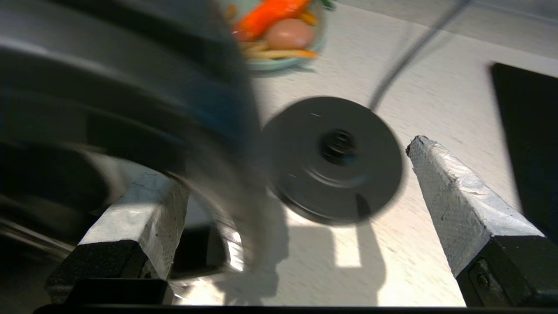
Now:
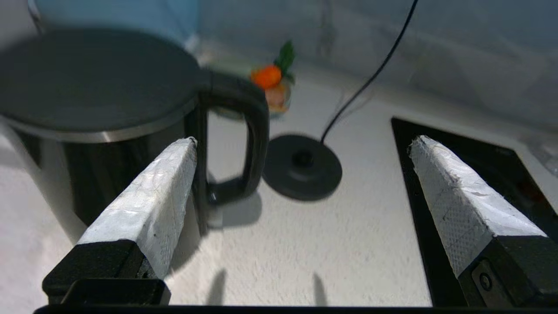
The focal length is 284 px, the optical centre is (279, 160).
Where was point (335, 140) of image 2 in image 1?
[396, 105]
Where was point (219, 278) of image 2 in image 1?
out of view
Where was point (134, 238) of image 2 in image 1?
on the gripper
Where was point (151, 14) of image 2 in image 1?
out of view
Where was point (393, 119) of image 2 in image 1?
[495, 65]
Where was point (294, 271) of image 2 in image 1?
out of view
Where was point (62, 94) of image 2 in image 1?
out of view
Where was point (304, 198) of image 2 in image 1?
[336, 221]
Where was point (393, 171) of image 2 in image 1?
[496, 161]
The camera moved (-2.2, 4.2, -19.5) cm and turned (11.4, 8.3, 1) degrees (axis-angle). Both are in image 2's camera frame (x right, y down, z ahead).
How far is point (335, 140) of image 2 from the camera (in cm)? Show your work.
In image 1: (396, 105)
Lens distortion: small
Without the rotation = (396, 105) rotated by (-11.4, -8.3, -1) degrees = (348, 162)
Parallax in y = 162 − 140 = 22 px
Pixels from centre = 162 − 160 = 2 px
Depth = (focal length × move down − pixels from centre × move ahead) / parallax = (284 × 4.2 − 2 × (-19.5)) / 22 = (1192.8 − (-39)) / 22 = 1231.8 / 22 = 56.0 cm
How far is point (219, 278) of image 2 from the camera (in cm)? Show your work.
In image 1: out of view, so can't triangulate
Depth by eye ≈ 33.0 cm
